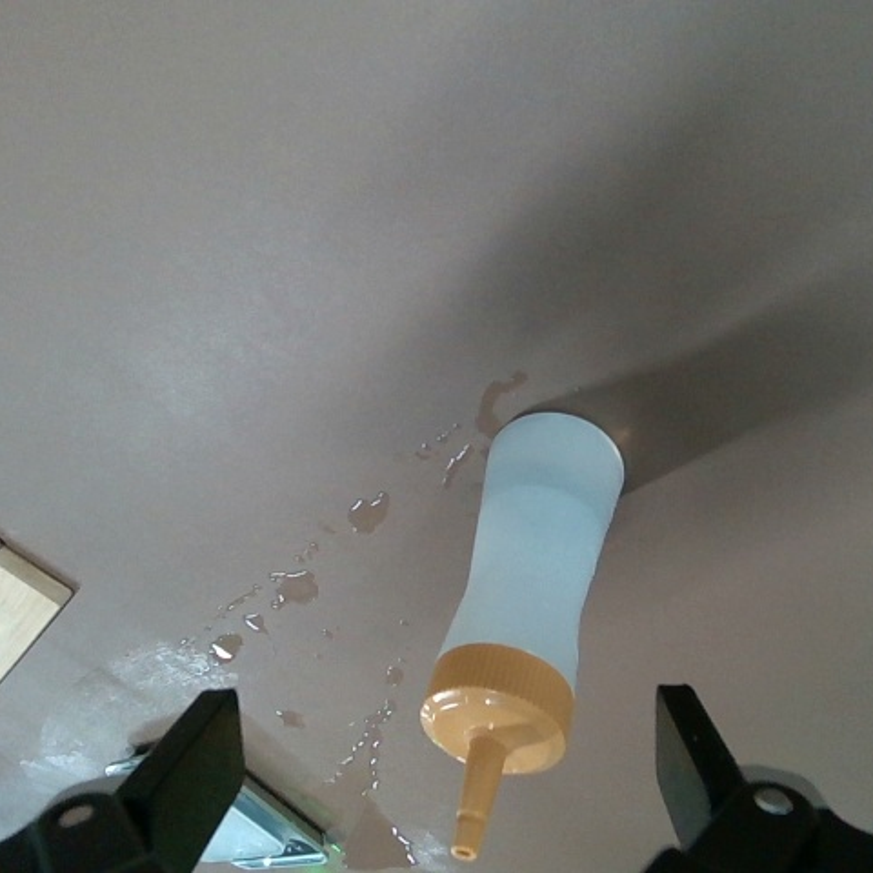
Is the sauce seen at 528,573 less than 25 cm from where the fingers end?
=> yes
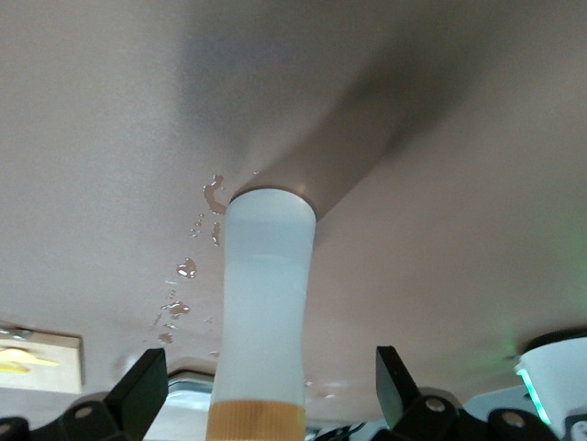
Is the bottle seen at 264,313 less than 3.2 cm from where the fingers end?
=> no
